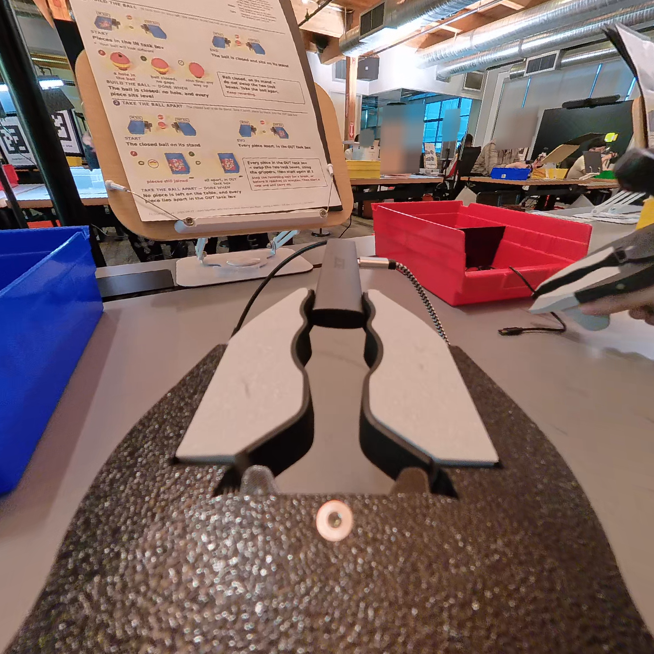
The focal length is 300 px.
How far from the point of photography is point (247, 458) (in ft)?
0.211

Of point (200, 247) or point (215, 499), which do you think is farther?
point (200, 247)

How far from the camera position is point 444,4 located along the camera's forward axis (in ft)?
11.431

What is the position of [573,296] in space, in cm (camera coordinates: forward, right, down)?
(30.0, 25.8, -3.3)

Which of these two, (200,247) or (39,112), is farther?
(39,112)

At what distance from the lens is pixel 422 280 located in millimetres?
458

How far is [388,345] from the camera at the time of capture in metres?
0.092

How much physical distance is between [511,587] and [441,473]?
0.021 metres

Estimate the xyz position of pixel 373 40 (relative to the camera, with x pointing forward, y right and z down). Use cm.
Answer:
(461.0, 76.1, -463.2)

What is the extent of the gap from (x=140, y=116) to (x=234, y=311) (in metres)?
0.259

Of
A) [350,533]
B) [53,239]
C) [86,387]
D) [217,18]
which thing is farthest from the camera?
[217,18]

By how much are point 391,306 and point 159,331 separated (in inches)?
12.48

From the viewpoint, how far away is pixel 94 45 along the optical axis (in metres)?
0.343

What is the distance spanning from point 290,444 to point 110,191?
415 mm

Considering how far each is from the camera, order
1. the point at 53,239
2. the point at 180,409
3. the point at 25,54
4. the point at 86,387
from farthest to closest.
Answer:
the point at 25,54
the point at 53,239
the point at 86,387
the point at 180,409

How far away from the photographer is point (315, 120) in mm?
468

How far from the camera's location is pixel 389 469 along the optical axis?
7.3cm

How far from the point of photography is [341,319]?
12.0cm

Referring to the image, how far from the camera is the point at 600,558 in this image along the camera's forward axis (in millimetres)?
48

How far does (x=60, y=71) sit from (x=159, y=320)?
736.3cm

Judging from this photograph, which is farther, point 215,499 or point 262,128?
point 262,128

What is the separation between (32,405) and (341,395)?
0.706ft

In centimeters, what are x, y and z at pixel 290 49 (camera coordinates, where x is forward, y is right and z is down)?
(45.5, -5.7, -43.8)
